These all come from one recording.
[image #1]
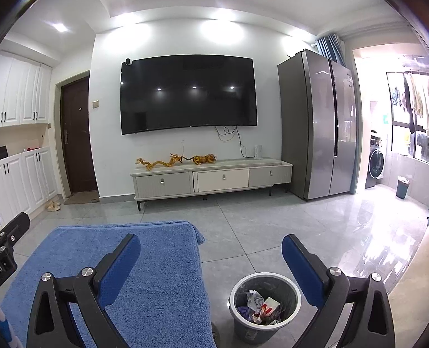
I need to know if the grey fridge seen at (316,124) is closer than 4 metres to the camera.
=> yes
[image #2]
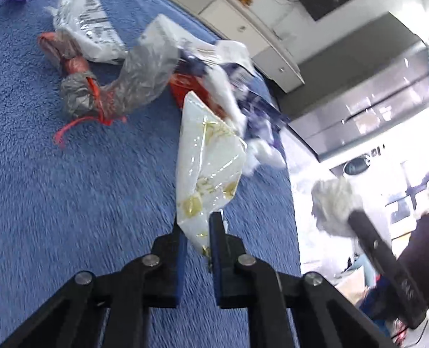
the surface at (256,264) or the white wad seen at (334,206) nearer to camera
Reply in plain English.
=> The surface at (256,264) sits closer.
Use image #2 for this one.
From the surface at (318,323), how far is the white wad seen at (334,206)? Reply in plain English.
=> 0.14 metres
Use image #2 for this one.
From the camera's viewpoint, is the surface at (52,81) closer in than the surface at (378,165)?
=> yes
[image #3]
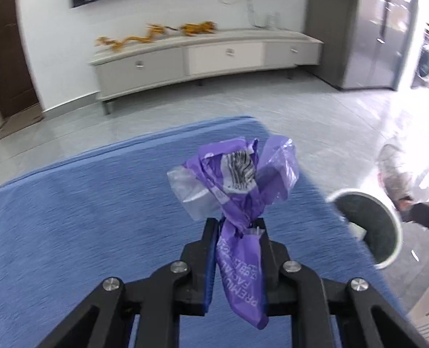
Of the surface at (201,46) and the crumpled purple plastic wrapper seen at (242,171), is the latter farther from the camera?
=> no
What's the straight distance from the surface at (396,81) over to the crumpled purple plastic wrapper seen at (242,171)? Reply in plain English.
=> Around 2.75 metres.
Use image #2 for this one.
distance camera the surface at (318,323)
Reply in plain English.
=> Somewhere near 0.05 metres.
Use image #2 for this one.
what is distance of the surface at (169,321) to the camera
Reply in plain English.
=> Close to 0.14 metres.
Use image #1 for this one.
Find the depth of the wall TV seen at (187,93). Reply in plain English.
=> It's about 1.72 metres away.
